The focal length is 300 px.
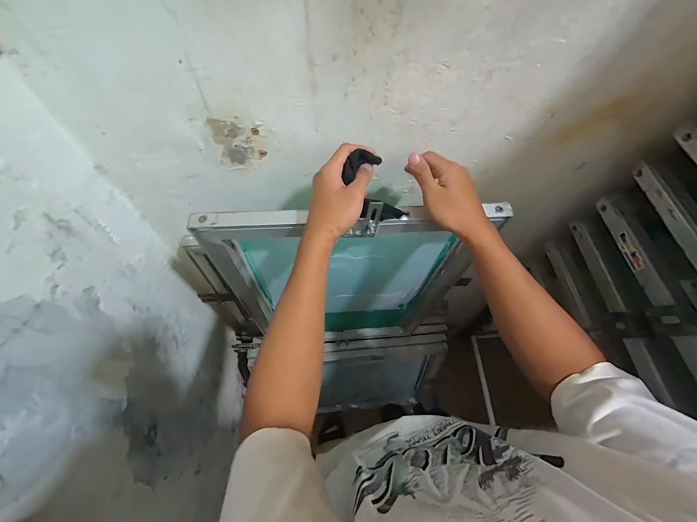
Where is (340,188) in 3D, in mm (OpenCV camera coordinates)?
(-10, -90, 379)

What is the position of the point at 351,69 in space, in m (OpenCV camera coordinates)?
(0.004, -0.238, 0.379)

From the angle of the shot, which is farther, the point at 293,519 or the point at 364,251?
the point at 364,251

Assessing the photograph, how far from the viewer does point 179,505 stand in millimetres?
645

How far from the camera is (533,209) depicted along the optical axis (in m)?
0.706

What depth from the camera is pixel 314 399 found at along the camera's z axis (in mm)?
339

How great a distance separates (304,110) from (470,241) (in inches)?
11.36

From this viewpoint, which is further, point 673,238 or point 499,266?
point 673,238

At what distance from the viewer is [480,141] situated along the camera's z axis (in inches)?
19.83

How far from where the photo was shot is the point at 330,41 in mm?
353

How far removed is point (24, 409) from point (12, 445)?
3.5cm

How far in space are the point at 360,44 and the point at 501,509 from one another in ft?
1.580

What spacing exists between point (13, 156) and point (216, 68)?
0.253 metres

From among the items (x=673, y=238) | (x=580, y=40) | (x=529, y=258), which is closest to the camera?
(x=580, y=40)

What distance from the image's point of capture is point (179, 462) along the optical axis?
679 mm

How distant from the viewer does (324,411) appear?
1280 millimetres

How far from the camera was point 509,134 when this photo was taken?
1.614ft

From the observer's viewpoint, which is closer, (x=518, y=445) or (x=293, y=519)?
(x=293, y=519)

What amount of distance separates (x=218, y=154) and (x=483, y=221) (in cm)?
40.2

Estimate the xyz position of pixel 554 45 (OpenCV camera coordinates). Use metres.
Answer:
(0.254, -0.266, 0.374)

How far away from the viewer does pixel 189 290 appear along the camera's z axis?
0.782 metres

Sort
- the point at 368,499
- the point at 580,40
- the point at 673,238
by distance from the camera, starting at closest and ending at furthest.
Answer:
the point at 368,499 < the point at 580,40 < the point at 673,238

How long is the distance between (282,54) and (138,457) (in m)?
0.687
